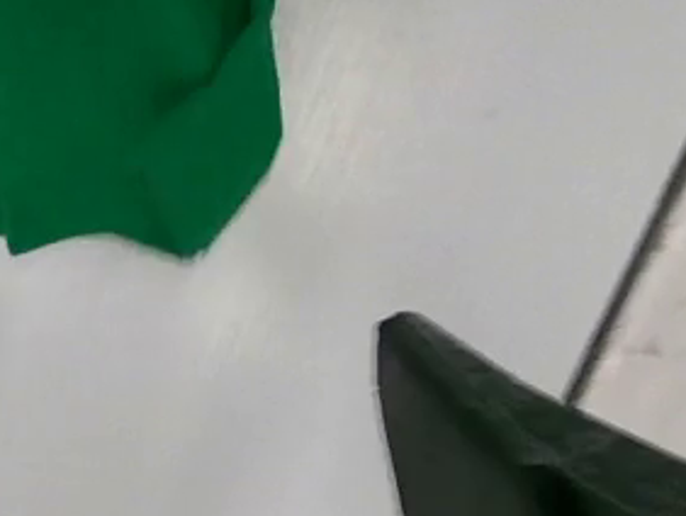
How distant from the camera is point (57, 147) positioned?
0.30 m

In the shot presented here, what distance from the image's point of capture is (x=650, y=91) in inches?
13.83

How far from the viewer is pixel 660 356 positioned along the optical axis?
0.40 m

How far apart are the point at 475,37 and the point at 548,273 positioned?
95 millimetres

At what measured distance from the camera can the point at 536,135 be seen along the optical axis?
346 mm

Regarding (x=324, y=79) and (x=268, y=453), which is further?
(x=268, y=453)

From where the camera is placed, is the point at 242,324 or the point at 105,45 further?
the point at 242,324

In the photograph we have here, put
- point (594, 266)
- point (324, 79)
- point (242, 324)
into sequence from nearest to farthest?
point (324, 79), point (242, 324), point (594, 266)

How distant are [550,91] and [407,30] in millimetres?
57

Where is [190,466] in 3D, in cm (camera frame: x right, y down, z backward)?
(-5.8, 7.9, -36.2)

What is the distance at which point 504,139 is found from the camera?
34.4cm

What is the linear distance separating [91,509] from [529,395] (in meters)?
0.29

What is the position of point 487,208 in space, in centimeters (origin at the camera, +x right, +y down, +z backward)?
(5.1, -1.8, -35.2)

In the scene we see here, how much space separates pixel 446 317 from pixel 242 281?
7.9 cm

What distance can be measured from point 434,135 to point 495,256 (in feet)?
0.18

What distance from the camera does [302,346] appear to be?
355mm

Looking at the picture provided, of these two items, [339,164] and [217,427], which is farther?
[217,427]

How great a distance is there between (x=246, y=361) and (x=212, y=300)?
0.093 ft

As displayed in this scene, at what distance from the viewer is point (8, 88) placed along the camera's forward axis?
0.29 metres

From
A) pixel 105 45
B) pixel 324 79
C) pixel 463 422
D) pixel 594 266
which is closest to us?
pixel 463 422

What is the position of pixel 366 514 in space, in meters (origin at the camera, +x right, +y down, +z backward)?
(0.008, 0.102, -0.390)

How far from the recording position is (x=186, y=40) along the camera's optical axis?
0.960ft

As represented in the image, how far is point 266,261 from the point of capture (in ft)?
1.11
